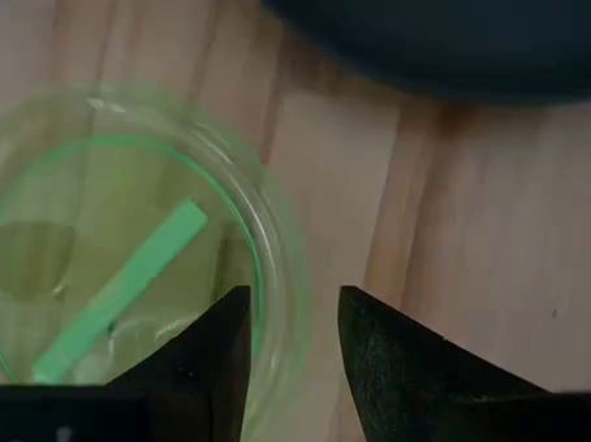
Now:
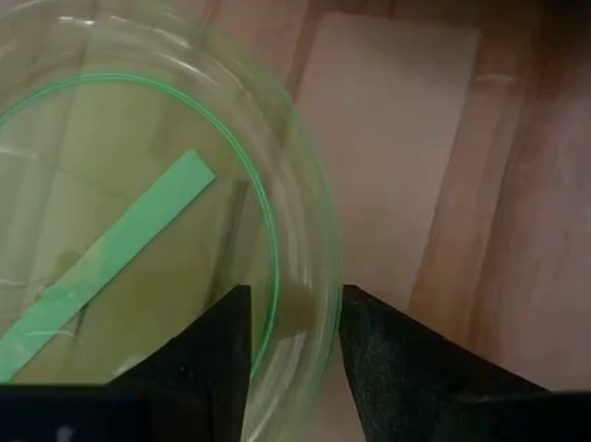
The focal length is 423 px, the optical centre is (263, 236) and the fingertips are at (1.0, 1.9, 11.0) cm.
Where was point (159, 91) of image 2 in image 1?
[160, 151]
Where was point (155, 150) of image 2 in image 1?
[158, 201]
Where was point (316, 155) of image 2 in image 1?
[285, 202]
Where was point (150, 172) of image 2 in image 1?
[155, 218]
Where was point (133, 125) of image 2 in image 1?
[139, 181]
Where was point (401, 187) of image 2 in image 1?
[347, 223]
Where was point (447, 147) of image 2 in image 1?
[379, 191]
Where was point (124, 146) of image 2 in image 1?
[133, 198]
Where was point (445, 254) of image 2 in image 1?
[380, 269]
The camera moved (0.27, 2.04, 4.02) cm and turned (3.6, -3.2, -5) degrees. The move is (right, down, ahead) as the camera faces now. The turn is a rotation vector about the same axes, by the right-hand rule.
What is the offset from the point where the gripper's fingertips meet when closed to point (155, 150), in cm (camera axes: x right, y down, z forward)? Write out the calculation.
Same point in image 1: (158, 201)
Lens distortion: small
Corrected for the turn = (158, 201) rotated by (-3.6, 3.2, 5) degrees = (185, 220)
Disparity in y = 220 - 150 = 70 px
Pixels from centre = 220 - 236 = -16 px
Depth = (focal length * move down - pixels from centre * move ahead) / disparity = (423 * 2.04 - (-16) * 4.02) / 70 = (862.92 - (-64.32)) / 70 = 927.24 / 70 = 13.2 cm
Right of the camera = (x - centre x) * depth / focal length = (155 - 263) * 13.2 / 423 = -3.4 cm
Down from the camera = (y - centre y) * depth / focal length = (150 - 236) * 13.2 / 423 = -2.7 cm
Offset = (right, down, depth) - fingertips = (-3.4, -2.7, 13.2) - (1.0, 1.9, 11.0) = (-4.4, -4.6, 2.2) cm
Between the fingers? no
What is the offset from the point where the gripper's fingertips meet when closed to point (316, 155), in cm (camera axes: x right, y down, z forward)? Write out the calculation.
Same point in image 1: (285, 202)
Lens distortion: small
Corrected for the turn = (285, 202) rotated by (-3.6, 3.2, 5) degrees = (310, 232)
Disparity in y = 232 - 155 = 77 px
Pixels from centre = 232 - 236 = -4 px
Depth = (focal length * move down - pixels from centre * move ahead) / disparity = (423 * 2.04 - (-4) * 4.02) / 77 = (862.92 - (-16.08)) / 77 = 879 / 77 = 11.4 cm
Right of the camera = (x - centre x) * depth / focal length = (316 - 263) * 11.4 / 423 = 1.4 cm
Down from the camera = (y - centre y) * depth / focal length = (155 - 236) * 11.4 / 423 = -2.2 cm
Offset = (right, down, depth) - fingertips = (1.4, -2.2, 11.4) - (1.0, 1.9, 11.0) = (0.4, -4.1, 0.4) cm
Between the fingers? no
